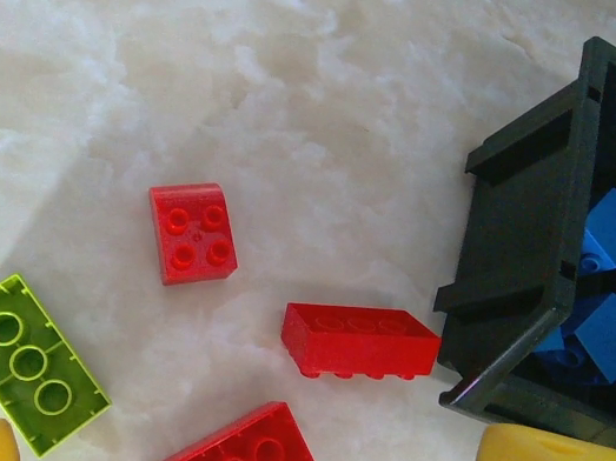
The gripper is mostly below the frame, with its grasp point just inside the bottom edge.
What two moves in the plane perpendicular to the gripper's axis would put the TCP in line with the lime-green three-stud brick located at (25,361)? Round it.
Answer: 9cm to the left, 4cm down
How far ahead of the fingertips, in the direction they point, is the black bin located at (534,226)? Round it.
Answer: 13cm
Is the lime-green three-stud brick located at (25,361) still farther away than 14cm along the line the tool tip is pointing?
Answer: No
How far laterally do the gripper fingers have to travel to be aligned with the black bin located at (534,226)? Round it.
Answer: 13cm to the right
